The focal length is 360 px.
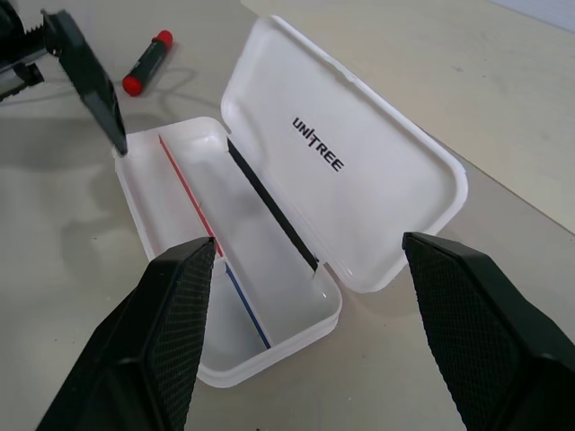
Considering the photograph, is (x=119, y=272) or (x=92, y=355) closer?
(x=92, y=355)

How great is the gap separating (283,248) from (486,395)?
0.584 feet

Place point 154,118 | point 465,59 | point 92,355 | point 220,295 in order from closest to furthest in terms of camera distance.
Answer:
point 92,355
point 220,295
point 154,118
point 465,59

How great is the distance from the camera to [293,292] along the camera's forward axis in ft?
0.713

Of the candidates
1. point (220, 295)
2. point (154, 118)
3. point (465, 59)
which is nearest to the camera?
point (220, 295)

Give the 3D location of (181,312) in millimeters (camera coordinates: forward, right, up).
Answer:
(72, -21, -20)

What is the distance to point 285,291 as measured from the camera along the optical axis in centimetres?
21.8

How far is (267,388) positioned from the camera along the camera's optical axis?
0.186 metres

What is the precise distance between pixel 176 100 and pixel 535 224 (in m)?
0.326

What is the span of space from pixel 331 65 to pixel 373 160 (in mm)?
61

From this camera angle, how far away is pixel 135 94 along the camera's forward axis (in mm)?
336

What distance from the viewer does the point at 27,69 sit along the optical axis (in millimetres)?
194

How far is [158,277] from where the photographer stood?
73 millimetres

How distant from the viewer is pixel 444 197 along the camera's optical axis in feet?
0.566

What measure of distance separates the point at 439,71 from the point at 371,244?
297mm

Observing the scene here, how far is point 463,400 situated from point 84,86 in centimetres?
19.9

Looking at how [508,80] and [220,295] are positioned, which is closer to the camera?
[220,295]

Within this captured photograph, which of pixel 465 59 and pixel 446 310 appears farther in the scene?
pixel 465 59

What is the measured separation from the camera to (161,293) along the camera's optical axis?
0.069 m

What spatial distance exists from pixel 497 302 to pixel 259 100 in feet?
0.762

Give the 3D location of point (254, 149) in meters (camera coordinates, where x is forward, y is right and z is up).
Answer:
(0.270, -0.022, 0.050)

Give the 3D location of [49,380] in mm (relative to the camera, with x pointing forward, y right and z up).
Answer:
(186, -124, -88)

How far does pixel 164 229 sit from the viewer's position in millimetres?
240
